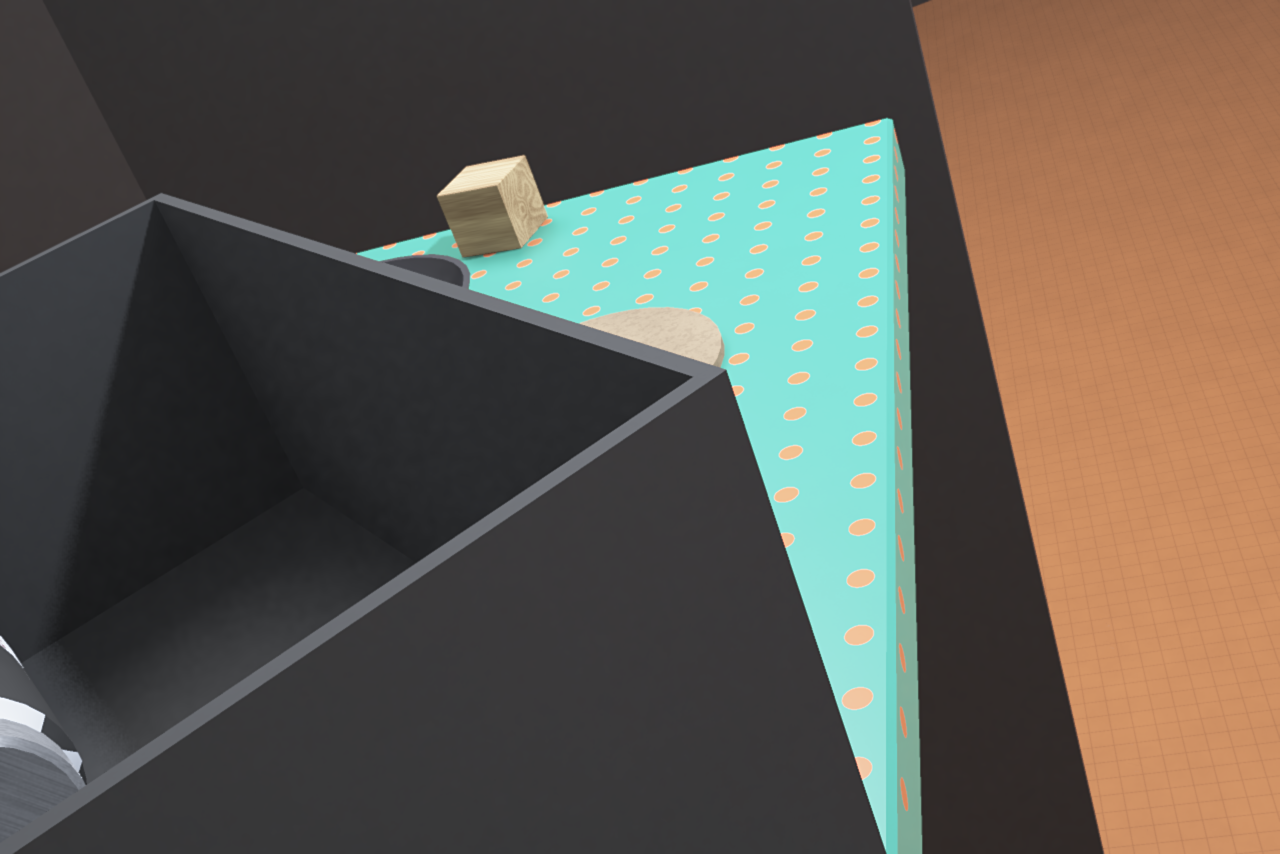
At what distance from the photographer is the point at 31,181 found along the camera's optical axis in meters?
3.809

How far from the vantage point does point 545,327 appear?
27.5cm

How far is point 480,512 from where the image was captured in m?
0.370

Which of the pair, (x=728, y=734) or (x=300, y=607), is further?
(x=300, y=607)

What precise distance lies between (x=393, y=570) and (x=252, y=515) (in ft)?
0.290

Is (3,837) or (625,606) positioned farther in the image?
(3,837)

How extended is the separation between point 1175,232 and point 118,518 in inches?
88.73

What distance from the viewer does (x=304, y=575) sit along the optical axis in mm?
466

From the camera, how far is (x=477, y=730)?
224 mm

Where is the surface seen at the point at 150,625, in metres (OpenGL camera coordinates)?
(-0.162, -0.066, -0.470)

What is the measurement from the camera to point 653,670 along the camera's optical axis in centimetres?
24.2

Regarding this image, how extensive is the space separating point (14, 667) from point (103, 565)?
104 mm

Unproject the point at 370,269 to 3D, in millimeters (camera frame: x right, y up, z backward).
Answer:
(-64, 37, -338)

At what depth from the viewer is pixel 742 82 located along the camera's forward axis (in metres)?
0.876

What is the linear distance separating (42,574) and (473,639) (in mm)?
308

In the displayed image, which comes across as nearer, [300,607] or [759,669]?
[759,669]

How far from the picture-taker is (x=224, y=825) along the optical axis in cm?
20.2

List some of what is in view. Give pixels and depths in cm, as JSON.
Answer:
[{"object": "cube", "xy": [493, 207], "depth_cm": 66.4}]
